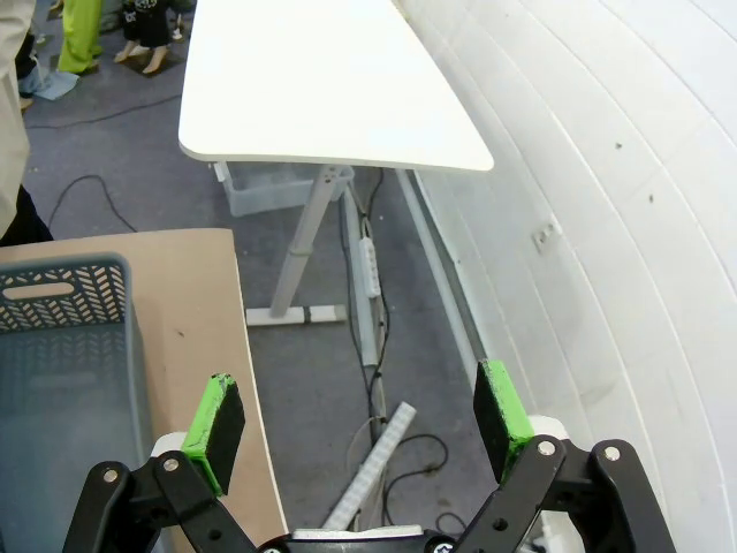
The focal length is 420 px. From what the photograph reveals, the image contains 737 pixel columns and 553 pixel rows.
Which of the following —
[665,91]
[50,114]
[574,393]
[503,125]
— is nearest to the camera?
[665,91]

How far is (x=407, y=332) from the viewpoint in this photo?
1.601 metres

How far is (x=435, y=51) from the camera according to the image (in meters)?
1.701

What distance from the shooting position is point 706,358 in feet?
2.580

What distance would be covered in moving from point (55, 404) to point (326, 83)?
713mm

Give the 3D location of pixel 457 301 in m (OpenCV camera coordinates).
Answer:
(0.370, 0.063, 1.702)

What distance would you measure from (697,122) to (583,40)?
1.504 ft

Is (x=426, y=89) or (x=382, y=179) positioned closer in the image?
(x=426, y=89)

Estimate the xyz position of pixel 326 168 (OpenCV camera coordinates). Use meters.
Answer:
(-0.084, -0.235, 0.815)

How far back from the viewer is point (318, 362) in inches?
56.69

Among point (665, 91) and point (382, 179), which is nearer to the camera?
point (665, 91)

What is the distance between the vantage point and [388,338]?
1566mm

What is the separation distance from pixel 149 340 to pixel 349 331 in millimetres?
1135

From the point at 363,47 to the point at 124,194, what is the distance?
117.5 centimetres

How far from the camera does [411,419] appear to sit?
1427 mm

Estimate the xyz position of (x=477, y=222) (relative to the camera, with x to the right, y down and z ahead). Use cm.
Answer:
(42.9, -24.7, 159.7)

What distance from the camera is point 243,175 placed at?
1639 mm

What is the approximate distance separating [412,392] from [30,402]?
1.294 metres

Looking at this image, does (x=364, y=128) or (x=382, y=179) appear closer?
(x=364, y=128)

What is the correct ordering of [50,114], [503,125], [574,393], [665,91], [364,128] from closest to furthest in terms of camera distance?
1. [364,128]
2. [665,91]
3. [574,393]
4. [503,125]
5. [50,114]

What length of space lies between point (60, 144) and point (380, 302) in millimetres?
1634

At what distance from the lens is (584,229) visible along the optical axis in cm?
113.1

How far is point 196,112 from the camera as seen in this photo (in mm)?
615
